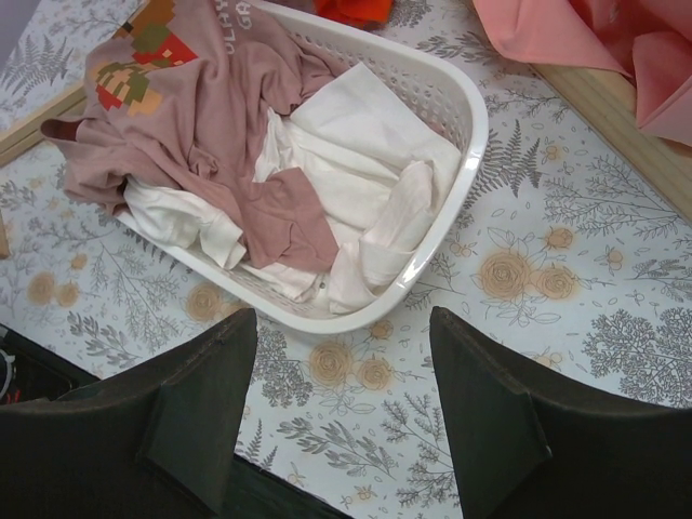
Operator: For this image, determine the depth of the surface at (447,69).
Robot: 32.8 cm.
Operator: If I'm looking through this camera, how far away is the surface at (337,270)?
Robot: 36.8 cm.
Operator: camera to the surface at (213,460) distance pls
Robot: 10.1 cm.
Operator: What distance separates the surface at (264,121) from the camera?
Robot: 39.2 cm.
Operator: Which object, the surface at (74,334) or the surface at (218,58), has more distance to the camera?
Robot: The surface at (74,334).
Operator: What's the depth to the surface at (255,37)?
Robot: 39.8 cm.
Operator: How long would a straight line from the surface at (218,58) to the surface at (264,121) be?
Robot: 6.3 cm.
